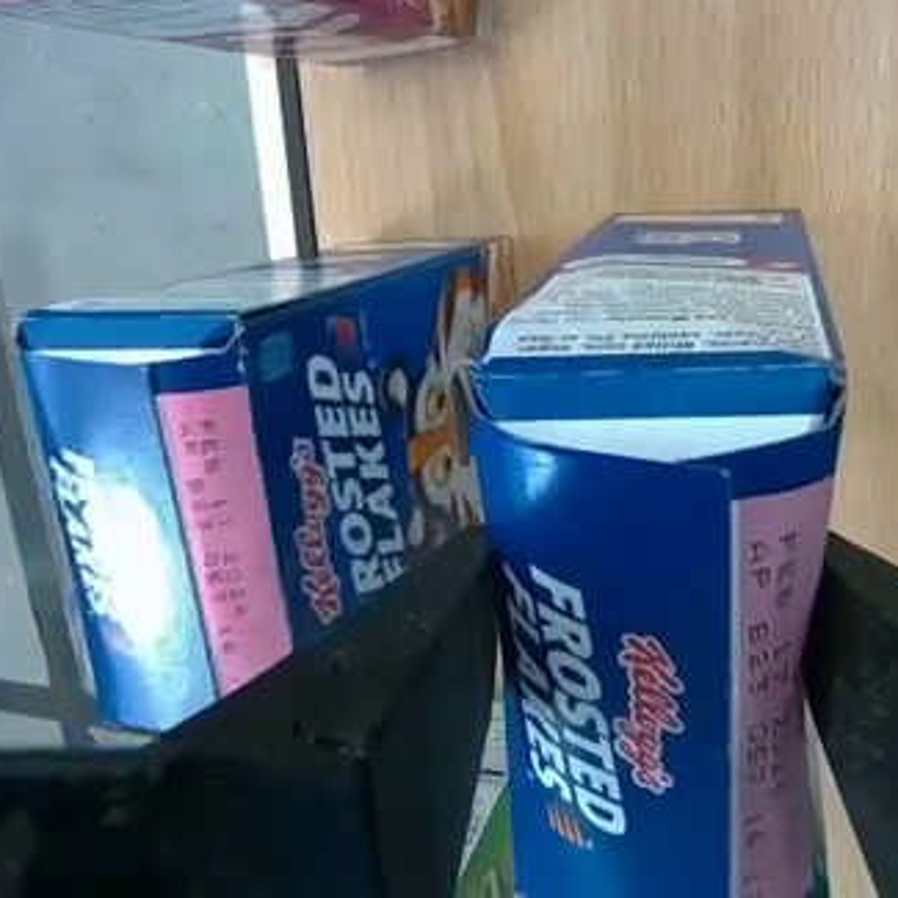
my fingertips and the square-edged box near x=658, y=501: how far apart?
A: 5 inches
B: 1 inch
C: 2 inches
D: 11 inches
B

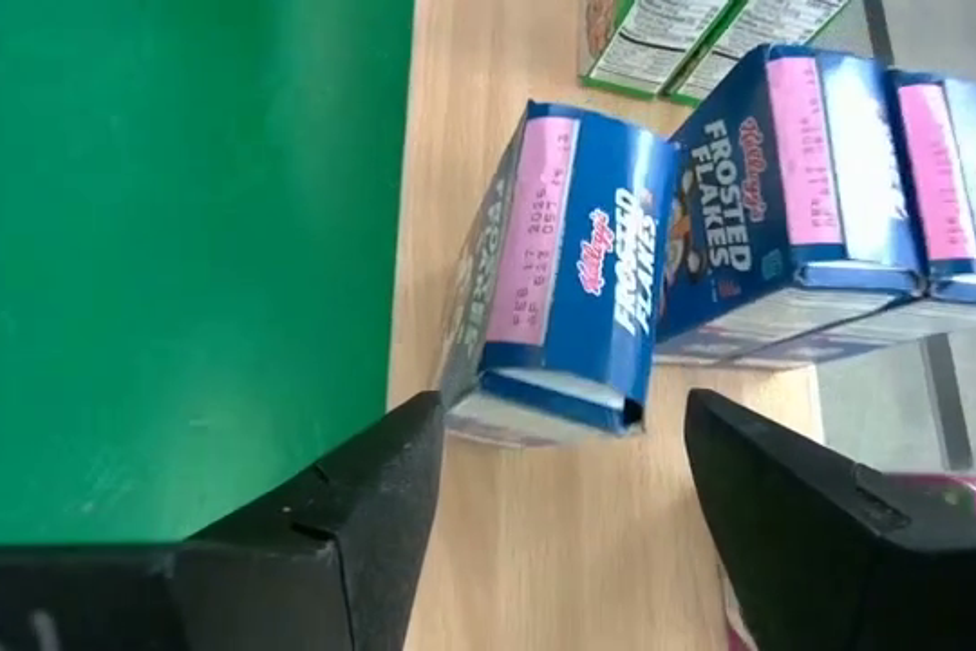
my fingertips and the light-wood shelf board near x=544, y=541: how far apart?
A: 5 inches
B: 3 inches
A

